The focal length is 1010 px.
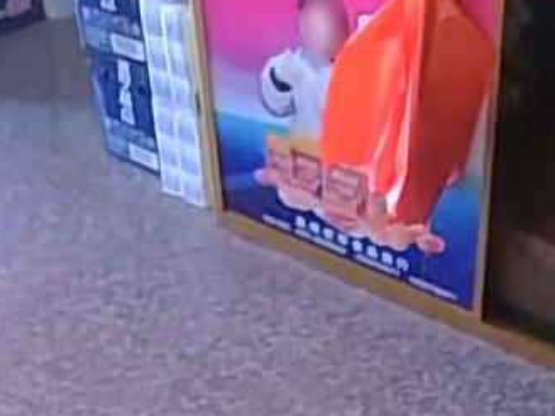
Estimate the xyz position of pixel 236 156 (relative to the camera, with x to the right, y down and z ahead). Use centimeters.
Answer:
(-7.3, -9.3, 184.6)

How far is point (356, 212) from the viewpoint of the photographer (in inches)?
67.85

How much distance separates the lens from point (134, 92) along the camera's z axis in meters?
2.126

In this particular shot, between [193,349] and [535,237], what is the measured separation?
0.585 meters

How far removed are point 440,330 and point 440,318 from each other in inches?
0.83

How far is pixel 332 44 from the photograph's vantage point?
168.7cm

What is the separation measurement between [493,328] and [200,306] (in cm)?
50.4

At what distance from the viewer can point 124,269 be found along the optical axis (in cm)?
186.6

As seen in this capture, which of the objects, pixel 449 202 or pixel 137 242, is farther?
pixel 137 242

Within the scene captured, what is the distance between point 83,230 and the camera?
6.399 ft

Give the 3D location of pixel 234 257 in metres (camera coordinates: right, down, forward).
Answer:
(-0.079, 0.094, 1.911)

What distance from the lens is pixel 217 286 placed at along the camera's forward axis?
1.822m

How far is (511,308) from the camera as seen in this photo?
1635 millimetres

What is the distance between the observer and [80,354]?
1.687 m

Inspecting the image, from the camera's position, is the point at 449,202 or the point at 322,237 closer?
the point at 449,202

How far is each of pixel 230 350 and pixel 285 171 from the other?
35.2 cm

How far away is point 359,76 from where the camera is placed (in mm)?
1425

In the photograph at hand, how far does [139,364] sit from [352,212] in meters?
0.432

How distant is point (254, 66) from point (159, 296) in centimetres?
43.2

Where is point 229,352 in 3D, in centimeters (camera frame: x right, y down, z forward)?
(-7.7, 23.6, 166.3)
